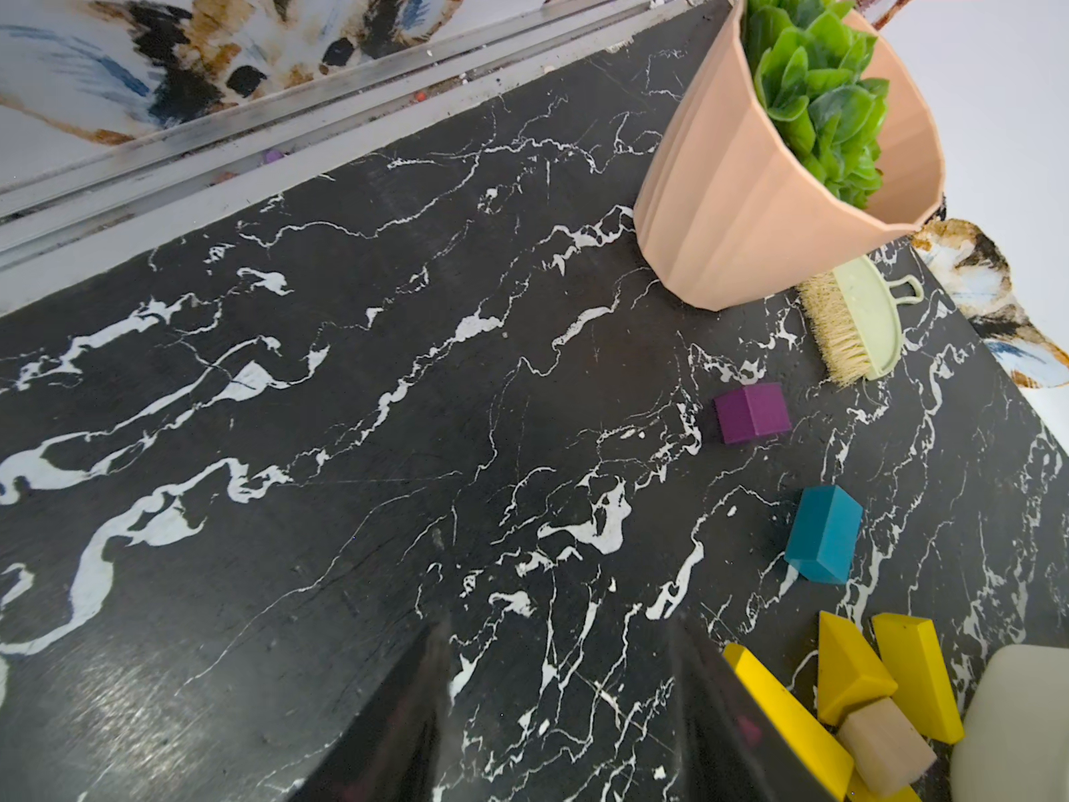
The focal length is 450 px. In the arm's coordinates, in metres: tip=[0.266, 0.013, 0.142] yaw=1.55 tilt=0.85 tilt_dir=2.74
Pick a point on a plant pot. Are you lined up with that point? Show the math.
Plant pot: at (756, 208)
Where the gripper would land if lowered vertically: (454, 587)
Offset right in the image ~ 0.114 m
Offset up in the image ~ 0.159 m
Image right, in the arm's axes = (cos(yaw), sin(yaw)) = (cos(1.55), sin(1.55)) = (0.021, 1.000)
Image up, in the arm's axes = (-sin(yaw), cos(yaw)) = (-1.000, 0.021)
Move = offset right * image right + offset up * image up = 0.114 * (0.021, 1.000) + 0.159 * (-1.000, 0.021) = (-0.157, 0.117) m
Target = tip + move = (0.266, 0.013) + (-0.157, 0.117) = (0.109, 0.130) m
Length of the move = sqrt((-0.157)**2 + 0.117**2) = 0.196 m
Lined up (within 0.02 m)? 0.196 >= 0.02, so no
